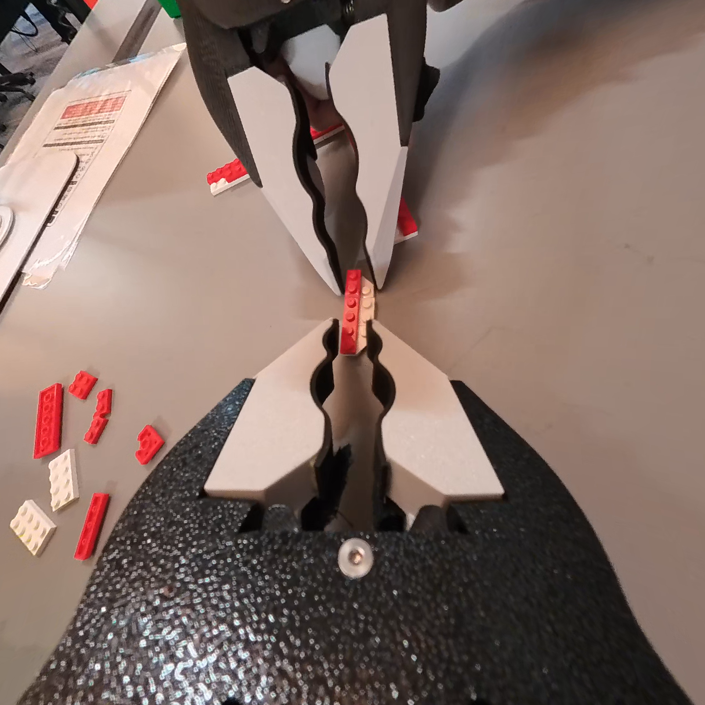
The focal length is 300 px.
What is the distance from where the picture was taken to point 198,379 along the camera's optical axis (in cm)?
18.2

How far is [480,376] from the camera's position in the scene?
137 millimetres

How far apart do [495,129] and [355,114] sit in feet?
0.352

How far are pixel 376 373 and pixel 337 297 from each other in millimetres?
80

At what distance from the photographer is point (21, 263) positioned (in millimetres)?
284

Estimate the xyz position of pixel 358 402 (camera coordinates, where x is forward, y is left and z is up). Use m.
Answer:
(0.149, -0.003, -0.025)

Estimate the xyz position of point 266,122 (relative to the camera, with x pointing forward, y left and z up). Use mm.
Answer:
(127, 37, 99)

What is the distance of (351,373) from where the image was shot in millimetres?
155

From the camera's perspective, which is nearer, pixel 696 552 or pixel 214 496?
pixel 214 496

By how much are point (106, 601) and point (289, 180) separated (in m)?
0.149

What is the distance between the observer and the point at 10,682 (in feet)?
0.503

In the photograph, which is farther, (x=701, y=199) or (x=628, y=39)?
(x=628, y=39)

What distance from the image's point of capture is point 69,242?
0.894ft

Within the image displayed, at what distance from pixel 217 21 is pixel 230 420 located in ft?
0.486

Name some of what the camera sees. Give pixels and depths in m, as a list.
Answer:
- paper bag (76,133): 0.341 m

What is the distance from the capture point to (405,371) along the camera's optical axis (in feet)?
0.324

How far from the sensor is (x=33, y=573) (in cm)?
17.1

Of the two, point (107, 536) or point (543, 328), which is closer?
point (543, 328)
